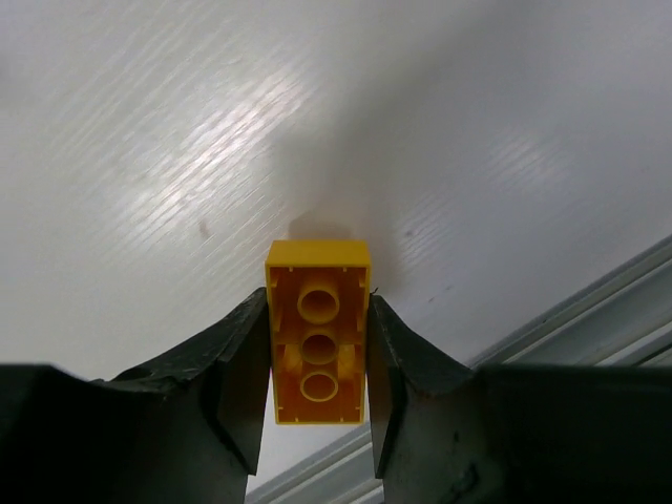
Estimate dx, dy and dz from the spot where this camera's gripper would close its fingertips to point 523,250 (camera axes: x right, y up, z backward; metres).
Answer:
(0.075, 0.019, -0.002)

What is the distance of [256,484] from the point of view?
202 millimetres

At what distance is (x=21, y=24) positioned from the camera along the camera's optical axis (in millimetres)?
123

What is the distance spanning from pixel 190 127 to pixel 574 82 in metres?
0.12

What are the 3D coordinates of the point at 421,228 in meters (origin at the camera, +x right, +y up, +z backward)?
(0.031, 0.010, -0.148)

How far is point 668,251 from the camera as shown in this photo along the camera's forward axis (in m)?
0.15

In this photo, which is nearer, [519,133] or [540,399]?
[540,399]

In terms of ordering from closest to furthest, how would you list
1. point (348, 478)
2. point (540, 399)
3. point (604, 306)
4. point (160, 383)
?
point (540, 399) → point (160, 383) → point (604, 306) → point (348, 478)

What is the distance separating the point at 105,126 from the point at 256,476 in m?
0.17

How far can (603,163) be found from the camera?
13.8 cm

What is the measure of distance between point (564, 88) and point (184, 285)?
0.486 ft

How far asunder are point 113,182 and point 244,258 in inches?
2.04

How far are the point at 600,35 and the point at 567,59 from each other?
11 millimetres

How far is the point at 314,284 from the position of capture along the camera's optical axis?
0.12 metres

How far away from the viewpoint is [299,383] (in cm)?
13.6

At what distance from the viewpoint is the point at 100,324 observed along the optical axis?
166mm

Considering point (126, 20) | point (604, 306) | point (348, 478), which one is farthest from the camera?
point (348, 478)

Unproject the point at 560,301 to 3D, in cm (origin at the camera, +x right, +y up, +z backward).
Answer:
(8.8, -1.8, -16.1)

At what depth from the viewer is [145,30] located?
0.12 m

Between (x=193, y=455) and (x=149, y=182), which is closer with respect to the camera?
(x=193, y=455)

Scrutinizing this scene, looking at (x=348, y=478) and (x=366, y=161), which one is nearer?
(x=366, y=161)

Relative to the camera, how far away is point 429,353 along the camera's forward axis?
9.0 centimetres

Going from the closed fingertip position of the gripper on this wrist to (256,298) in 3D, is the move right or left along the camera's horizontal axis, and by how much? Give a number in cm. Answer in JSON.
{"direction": "left", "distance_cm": 1.9}

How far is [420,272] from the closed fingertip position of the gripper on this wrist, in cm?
4.0

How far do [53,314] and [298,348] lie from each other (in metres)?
0.11

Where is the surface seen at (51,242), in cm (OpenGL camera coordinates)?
(-10.5, 0.5, -15.1)

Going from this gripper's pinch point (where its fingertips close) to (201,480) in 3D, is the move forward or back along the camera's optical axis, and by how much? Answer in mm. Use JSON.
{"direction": "back", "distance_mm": 77}
